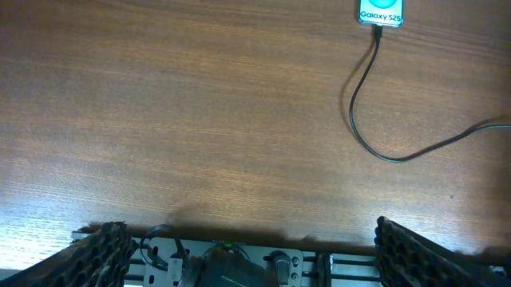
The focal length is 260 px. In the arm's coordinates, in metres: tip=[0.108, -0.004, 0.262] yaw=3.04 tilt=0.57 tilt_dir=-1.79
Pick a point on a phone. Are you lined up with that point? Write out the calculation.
Phone: at (380, 12)
Where the gripper would land: (240, 188)
Offset right in the picture ≈ 0.214 m
Offset up in the picture ≈ 0.273 m
Picture right, in the arm's axes = (cos(yaw), sin(yaw)) = (cos(3.04), sin(3.04)) = (-0.995, 0.101)
Picture up, in the arm's axes = (-sin(yaw), cos(yaw)) = (-0.101, -0.995)
Move = offset right * picture right + offset up * picture up = 0.214 * (-0.995, 0.101) + 0.273 * (-0.101, -0.995) = (-0.241, -0.250) m
Goal = tip + move = (0.108, -0.004) + (-0.241, -0.250) = (-0.133, -0.254) m
Distance to move = sqrt((-0.241)^2 + (-0.250)^2) = 0.347 m
Lined up (within 0.02 m)? 0.347 >= 0.02, so no
